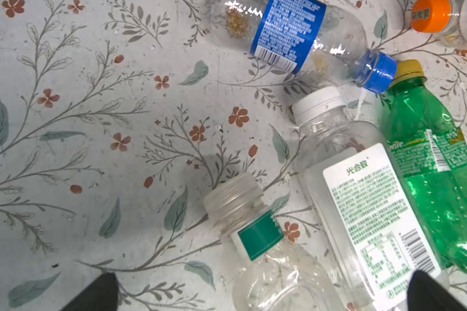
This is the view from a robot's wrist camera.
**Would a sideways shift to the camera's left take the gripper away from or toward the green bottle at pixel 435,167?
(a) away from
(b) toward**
a

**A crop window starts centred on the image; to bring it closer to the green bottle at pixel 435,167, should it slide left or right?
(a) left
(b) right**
b

